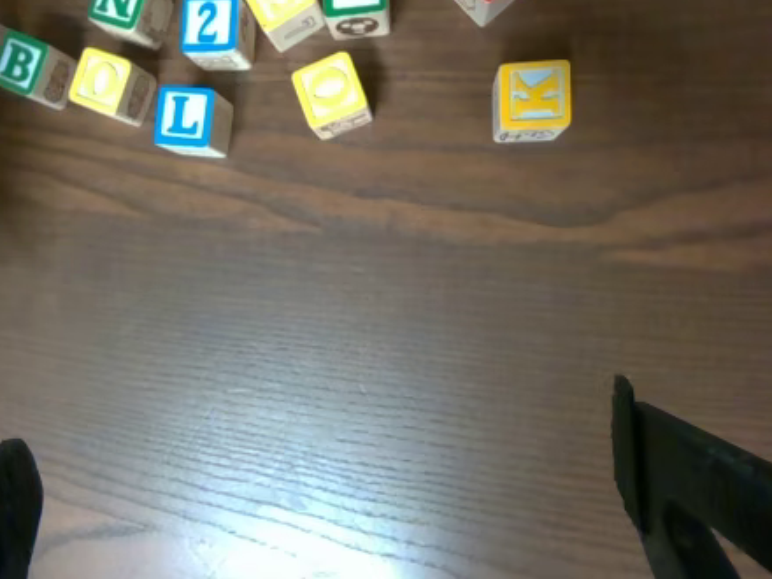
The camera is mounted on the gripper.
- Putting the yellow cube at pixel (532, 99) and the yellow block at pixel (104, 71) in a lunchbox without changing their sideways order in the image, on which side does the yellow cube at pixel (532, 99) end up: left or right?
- Right.
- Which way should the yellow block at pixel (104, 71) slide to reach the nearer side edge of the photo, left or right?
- Left.
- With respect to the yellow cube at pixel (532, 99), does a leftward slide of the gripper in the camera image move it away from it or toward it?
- Away from it.
